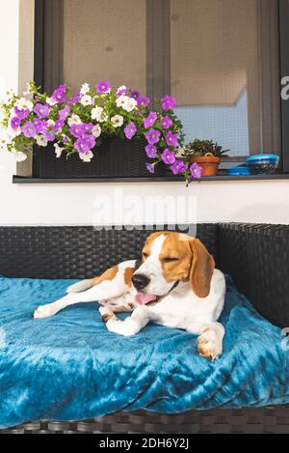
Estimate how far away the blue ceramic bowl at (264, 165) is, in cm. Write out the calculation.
Edges: (246, 164), (278, 163)
True span ~ 19.0 cm
Span in the image = sqrt((278 - 246)**2 + (164 - 163)**2) = 32 px
Focal length ~ 310 px
Depth = focal length * true span / span in the image = 310 * 19.0 / 32 = 184.1 cm
